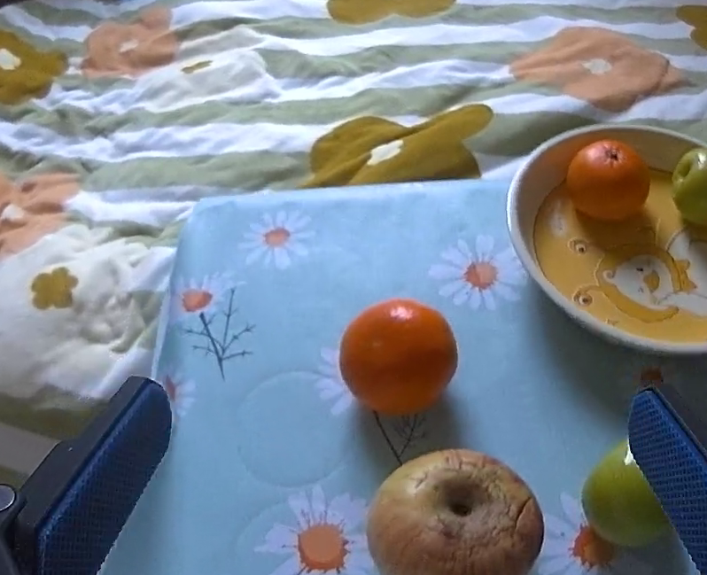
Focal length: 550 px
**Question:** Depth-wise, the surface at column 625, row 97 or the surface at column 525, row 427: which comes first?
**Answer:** the surface at column 525, row 427

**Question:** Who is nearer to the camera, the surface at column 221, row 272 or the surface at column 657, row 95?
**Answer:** the surface at column 221, row 272

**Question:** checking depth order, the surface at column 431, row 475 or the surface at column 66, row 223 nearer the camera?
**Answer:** the surface at column 431, row 475

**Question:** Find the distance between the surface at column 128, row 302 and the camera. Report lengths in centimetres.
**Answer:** 61.9 centimeters

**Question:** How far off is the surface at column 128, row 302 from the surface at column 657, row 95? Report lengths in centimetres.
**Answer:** 81.7 centimeters

